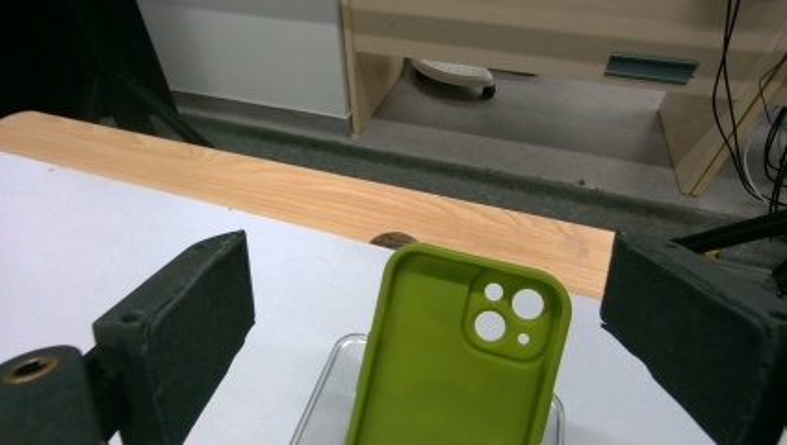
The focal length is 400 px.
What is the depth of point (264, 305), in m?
0.28
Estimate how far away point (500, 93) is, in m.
1.83
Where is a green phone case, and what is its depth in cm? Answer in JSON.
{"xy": [455, 388], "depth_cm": 16.8}
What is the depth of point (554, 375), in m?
0.15
